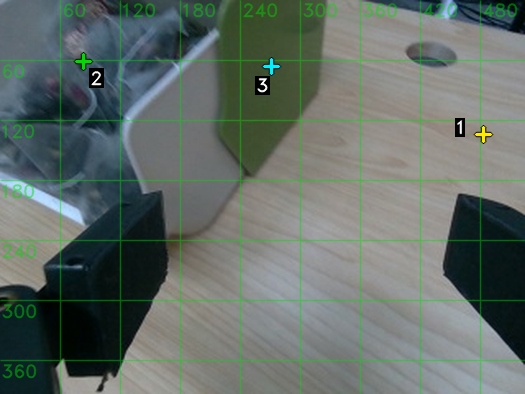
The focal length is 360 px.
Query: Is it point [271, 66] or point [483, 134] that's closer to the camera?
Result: Point [271, 66]
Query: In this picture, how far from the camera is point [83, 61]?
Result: 212mm
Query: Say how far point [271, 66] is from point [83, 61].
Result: 113mm
